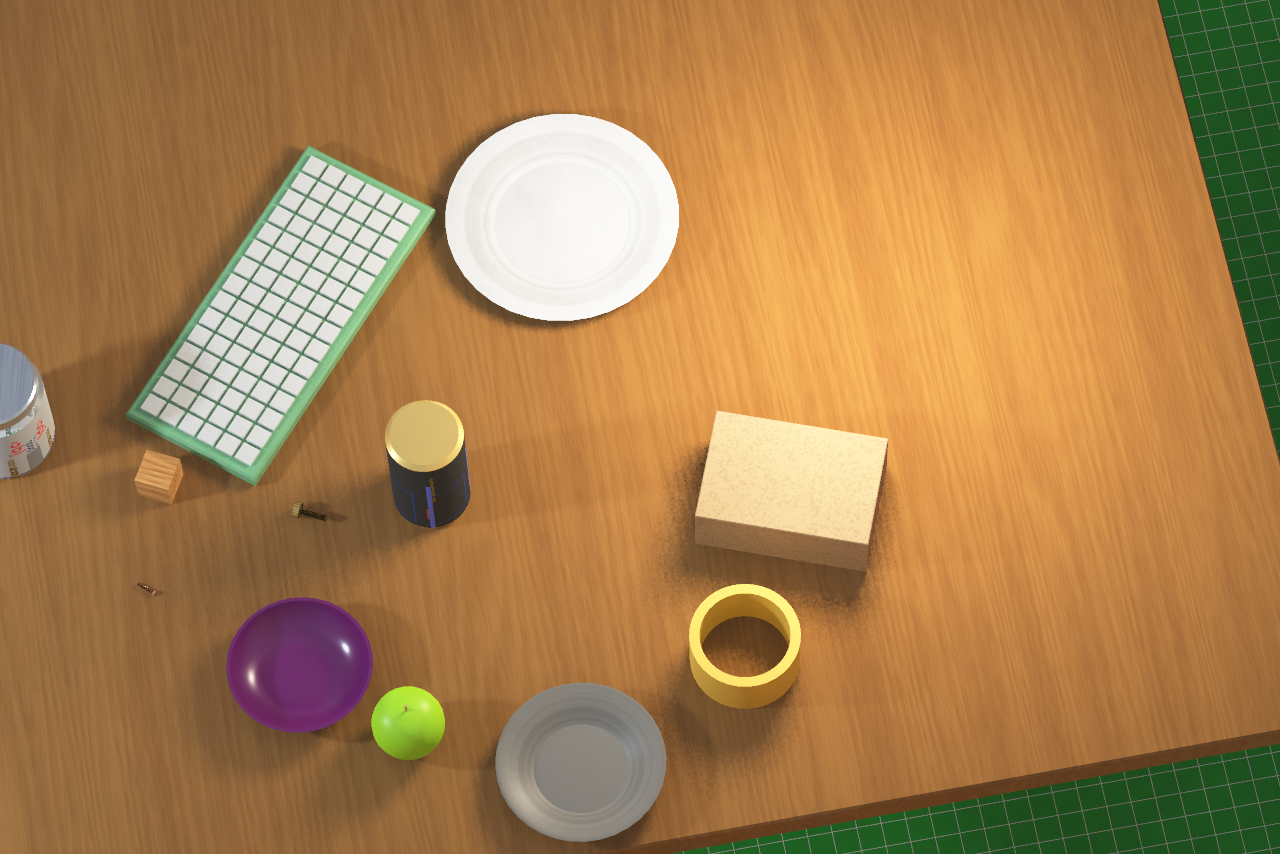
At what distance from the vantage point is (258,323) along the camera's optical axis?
4.49m

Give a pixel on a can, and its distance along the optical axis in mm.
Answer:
[428, 463], 4311 mm

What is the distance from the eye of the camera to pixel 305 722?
4.33m

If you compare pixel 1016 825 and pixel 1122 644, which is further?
pixel 1016 825

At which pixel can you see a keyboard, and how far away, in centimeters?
(281,315), 449.1 centimeters

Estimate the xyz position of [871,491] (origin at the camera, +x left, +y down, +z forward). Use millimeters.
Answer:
(-195, 54, 4364)

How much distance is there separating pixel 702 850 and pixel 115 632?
3.060 ft

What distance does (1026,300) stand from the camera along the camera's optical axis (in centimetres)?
450.2

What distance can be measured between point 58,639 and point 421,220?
1.613 feet

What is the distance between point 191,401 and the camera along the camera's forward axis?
14.625 ft

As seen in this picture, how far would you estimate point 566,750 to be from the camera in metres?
4.33

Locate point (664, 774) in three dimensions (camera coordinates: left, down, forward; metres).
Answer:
(-0.020, 0.288, 4.298)

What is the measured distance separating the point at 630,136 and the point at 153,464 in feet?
1.70

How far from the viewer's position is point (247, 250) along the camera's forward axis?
4.52 m

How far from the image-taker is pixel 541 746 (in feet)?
14.20

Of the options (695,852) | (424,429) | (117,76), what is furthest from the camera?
(695,852)

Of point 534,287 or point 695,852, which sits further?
point 695,852

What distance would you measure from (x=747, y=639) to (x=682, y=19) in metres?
0.60

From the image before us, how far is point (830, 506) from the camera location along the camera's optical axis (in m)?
4.36
